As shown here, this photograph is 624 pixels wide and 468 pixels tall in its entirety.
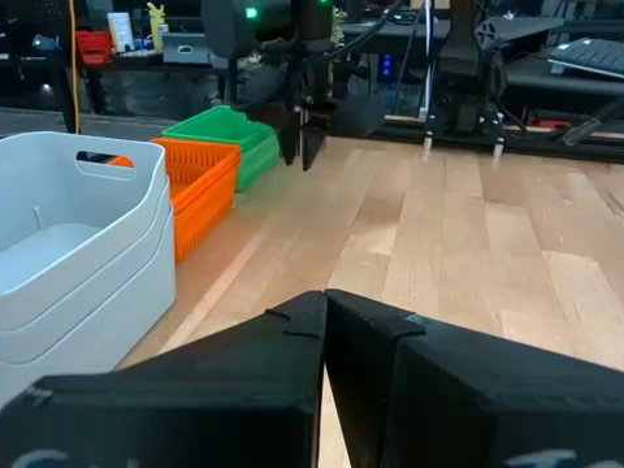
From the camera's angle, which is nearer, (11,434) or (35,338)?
(11,434)

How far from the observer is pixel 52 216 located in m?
0.369

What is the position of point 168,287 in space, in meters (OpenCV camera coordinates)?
(-0.114, 0.043, 0.326)

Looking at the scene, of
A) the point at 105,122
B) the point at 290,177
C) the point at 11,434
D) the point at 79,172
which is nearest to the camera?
the point at 11,434

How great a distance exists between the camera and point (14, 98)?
2.852 metres

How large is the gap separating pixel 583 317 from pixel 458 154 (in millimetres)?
418

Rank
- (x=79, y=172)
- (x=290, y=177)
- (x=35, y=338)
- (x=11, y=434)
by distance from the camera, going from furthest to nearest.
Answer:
1. (x=290, y=177)
2. (x=79, y=172)
3. (x=35, y=338)
4. (x=11, y=434)

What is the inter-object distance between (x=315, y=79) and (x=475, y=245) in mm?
238

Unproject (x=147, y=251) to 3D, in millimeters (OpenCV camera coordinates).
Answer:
(-113, 12, 281)

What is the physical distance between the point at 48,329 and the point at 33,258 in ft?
0.578

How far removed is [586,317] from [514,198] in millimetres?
240

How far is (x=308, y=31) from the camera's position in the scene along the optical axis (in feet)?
1.332

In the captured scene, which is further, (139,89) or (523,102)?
(139,89)

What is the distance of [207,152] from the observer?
485 millimetres

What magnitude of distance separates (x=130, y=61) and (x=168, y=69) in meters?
0.193

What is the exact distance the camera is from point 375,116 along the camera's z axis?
455 millimetres

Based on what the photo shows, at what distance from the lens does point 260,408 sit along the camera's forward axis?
40 mm

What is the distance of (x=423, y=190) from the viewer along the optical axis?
569 millimetres

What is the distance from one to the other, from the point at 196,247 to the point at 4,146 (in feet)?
0.609

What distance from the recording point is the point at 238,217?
19.00 inches

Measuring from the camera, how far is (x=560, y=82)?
94.1 cm

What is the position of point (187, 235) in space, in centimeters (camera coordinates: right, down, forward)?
(-12.1, 0.2, 40.2)

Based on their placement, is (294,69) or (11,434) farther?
(294,69)
